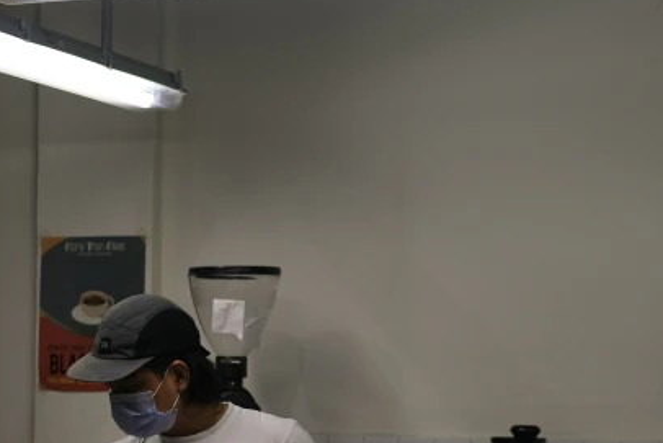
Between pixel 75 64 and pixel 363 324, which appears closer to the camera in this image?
pixel 75 64

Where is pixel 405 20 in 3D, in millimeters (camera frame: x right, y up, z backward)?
(262, 705, -5371)

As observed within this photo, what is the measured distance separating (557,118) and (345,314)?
100 cm

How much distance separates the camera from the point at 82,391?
5.59 meters

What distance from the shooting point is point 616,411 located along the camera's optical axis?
496cm

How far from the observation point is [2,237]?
5.83 m

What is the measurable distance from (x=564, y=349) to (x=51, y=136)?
2.08 metres

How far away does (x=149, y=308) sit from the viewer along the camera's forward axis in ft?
11.0

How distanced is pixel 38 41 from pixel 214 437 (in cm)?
118

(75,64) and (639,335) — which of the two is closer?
(75,64)

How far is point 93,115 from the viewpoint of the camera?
5.67m

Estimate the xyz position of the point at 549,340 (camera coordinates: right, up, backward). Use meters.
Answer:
(0.73, -0.40, -5.07)

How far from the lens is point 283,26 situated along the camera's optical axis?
18.2ft

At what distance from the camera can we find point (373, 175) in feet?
17.5

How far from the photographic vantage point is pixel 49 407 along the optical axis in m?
5.63

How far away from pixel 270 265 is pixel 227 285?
358mm

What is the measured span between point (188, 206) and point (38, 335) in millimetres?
749

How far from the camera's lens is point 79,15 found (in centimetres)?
574

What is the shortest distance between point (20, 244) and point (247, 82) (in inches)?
42.7

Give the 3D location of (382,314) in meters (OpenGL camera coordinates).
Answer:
(0.18, -0.32, -5.29)

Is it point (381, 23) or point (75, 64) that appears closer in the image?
point (75, 64)
